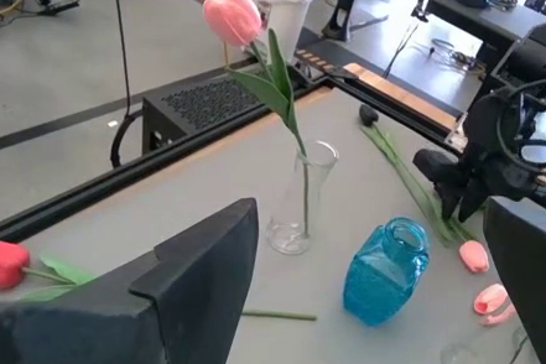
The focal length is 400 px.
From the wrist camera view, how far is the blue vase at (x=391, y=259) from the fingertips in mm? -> 299 mm
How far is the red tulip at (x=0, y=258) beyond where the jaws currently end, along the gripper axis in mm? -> 208 mm
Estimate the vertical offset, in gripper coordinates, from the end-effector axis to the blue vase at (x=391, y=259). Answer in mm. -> Down: 177 mm
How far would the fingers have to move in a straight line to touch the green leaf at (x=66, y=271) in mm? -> 393 mm
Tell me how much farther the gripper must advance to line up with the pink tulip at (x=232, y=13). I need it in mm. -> 200 mm
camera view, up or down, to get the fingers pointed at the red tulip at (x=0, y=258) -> Down
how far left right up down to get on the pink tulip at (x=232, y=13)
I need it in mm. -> Left: 81 mm and up: 51 mm
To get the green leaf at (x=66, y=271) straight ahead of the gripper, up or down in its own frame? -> Down
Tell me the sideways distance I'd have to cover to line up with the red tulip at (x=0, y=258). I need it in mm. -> Left: 313 mm
